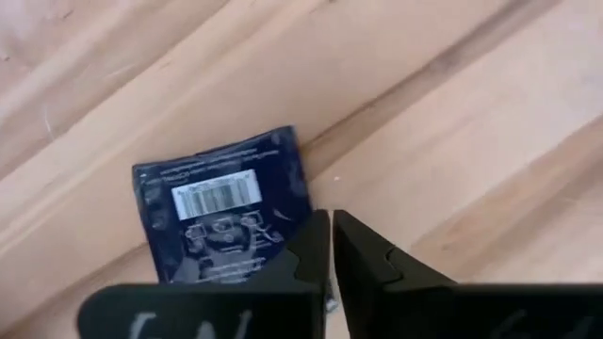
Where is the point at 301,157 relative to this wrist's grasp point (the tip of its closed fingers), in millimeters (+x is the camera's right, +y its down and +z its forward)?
(-11, -24, 3)

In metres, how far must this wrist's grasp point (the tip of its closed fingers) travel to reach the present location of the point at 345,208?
0.009

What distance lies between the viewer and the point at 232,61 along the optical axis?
4.27 inches

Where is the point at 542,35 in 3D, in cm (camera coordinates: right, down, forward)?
(8.4, -4.9, 10.7)

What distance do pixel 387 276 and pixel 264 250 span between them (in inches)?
2.39

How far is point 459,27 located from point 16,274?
0.627ft

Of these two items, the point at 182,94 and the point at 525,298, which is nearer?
the point at 525,298

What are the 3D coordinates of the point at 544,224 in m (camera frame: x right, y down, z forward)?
(0.092, 0.020, 0.116)

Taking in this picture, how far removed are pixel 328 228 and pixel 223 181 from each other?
0.043 meters

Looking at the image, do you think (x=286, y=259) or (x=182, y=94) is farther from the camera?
(x=182, y=94)

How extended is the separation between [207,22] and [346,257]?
3.61 inches

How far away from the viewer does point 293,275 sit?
0.204 ft

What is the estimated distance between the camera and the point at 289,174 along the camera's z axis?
110 mm

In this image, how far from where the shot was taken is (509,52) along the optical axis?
10.8 cm

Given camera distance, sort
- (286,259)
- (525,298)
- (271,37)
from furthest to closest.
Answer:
(271,37), (286,259), (525,298)

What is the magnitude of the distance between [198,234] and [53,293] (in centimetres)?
6.6

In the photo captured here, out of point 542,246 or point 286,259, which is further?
point 542,246

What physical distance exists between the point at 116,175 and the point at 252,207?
5.3cm

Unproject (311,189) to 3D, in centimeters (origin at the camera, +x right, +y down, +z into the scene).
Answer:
(0.3, 0.7, 11.4)

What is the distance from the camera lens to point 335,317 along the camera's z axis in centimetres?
12.1

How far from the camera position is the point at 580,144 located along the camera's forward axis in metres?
0.112

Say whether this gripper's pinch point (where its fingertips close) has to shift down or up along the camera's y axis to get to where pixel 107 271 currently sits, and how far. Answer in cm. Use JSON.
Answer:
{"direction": "down", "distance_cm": 2.0}

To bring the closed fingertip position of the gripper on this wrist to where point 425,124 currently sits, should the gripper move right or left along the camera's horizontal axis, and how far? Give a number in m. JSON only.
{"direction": "right", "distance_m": 0.034}

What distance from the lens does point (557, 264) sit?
4.62 inches

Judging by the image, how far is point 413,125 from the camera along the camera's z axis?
0.364ft

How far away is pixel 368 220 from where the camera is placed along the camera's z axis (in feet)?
0.379

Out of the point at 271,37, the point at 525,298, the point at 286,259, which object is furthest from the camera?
the point at 271,37
